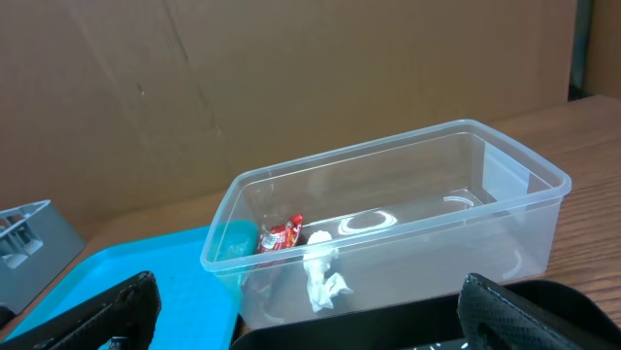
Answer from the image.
How far must you still advance to be level with the white tissue?
Answer:
14.7 centimetres.
In the wrist camera image, what side-to-side and up-down translation aligns the tool tip with the white tissue?
Answer:
Right by 1.5 centimetres, down by 14.6 centimetres.
